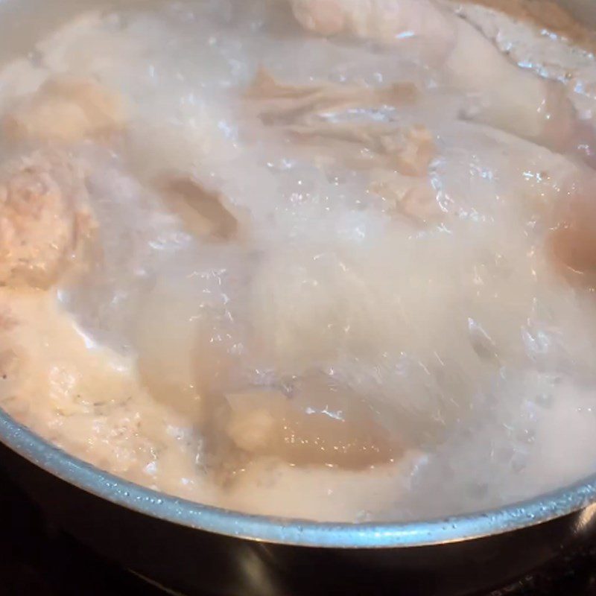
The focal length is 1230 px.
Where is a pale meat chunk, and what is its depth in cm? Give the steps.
Pixel: (311, 427)
Edge pixels: (230, 415), (403, 448)
Size in the image = sqrt((403 - 230)**2 + (448 - 415)**2) = 176 px
Physical size ~ 6.5 cm
Depth = focal length * physical size / size in the image = 1230 * 6.5 / 176 = 45.4 cm
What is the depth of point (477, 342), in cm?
50.1
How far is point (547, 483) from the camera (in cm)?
45.7
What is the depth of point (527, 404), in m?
0.483
